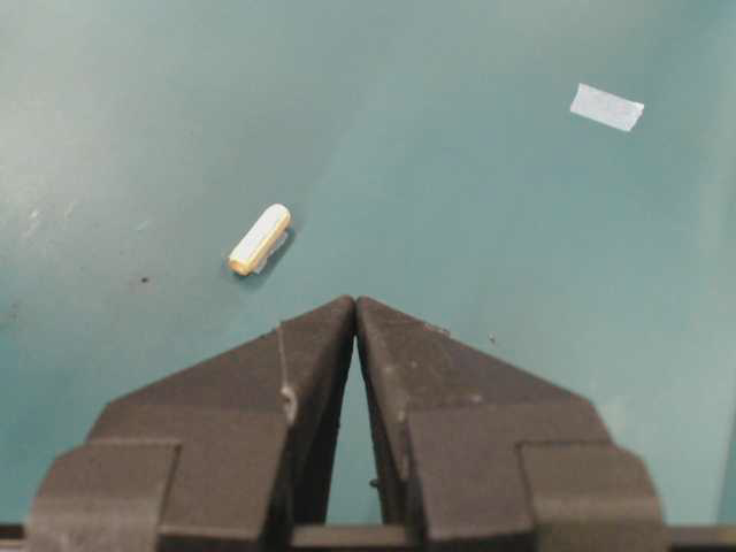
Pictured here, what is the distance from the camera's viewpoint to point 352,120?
260 millimetres

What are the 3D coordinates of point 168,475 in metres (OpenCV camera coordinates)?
(-0.021, 0.020, 0.079)

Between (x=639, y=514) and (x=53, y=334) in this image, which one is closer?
(x=639, y=514)

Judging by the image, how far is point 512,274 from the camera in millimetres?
237

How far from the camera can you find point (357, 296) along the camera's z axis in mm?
221

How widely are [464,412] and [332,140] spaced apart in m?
0.18

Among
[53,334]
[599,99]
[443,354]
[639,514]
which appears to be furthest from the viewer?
[599,99]

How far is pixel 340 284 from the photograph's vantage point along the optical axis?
0.22 m

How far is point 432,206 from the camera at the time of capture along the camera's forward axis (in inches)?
9.67

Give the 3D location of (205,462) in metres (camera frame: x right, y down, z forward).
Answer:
(-0.018, 0.020, 0.086)

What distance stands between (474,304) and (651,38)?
0.17 meters

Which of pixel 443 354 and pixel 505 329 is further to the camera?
pixel 505 329

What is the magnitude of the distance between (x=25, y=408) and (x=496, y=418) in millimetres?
141

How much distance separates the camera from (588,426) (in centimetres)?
8.3

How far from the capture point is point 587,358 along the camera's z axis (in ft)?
0.74

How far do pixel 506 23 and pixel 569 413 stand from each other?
0.837 feet

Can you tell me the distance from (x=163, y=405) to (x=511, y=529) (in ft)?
0.14

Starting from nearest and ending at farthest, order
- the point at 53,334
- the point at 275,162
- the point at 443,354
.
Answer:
the point at 443,354
the point at 53,334
the point at 275,162

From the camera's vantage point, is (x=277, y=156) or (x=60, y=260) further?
(x=277, y=156)

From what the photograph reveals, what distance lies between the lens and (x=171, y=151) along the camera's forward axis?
0.24 meters

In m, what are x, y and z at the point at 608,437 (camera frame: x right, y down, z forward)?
(0.026, 0.016, 0.080)

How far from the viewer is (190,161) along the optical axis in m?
0.24

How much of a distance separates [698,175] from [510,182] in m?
0.08
